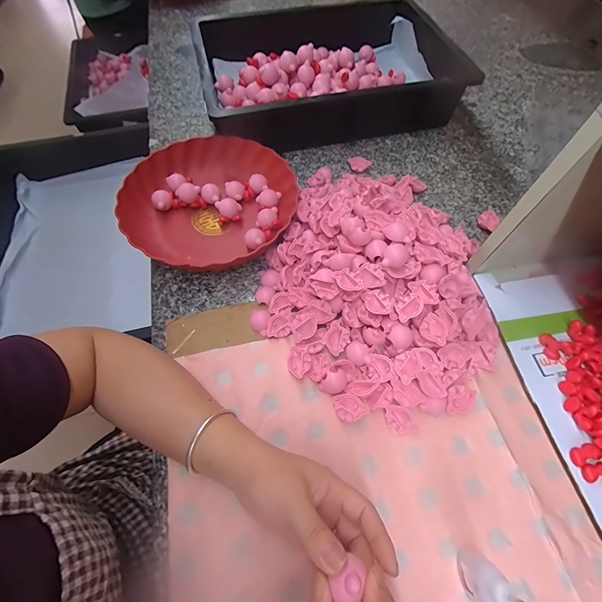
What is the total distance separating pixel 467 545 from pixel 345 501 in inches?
5.60

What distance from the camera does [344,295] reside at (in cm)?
36.8

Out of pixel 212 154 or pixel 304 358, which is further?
pixel 212 154

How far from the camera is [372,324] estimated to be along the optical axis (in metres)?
0.357

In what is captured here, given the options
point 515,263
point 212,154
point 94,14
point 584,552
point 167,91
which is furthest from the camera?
point 94,14

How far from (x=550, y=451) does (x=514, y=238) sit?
0.754ft

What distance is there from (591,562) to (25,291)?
968 millimetres

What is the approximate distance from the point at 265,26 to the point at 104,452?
74.5 centimetres

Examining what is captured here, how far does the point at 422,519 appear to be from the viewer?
30.3 cm

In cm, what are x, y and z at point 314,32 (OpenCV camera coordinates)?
(2.5, -51.7, 61.3)

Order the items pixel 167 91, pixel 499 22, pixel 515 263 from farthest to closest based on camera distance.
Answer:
pixel 499 22
pixel 167 91
pixel 515 263

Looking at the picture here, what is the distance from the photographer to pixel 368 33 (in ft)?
2.124

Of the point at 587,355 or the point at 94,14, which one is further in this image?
the point at 94,14

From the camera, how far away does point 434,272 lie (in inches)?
14.58

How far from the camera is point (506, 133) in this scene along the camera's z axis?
0.580m

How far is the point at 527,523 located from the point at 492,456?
5.9cm

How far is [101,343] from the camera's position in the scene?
11.87 inches

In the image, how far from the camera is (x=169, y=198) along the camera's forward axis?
0.465m

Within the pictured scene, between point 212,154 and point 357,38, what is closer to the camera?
point 212,154

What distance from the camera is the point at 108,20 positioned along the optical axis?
928 millimetres

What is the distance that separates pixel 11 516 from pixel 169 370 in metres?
0.143

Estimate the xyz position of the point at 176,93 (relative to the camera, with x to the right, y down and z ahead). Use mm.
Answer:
(-239, -397, 609)

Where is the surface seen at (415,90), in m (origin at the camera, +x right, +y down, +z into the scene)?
(0.186, -0.340, 0.516)
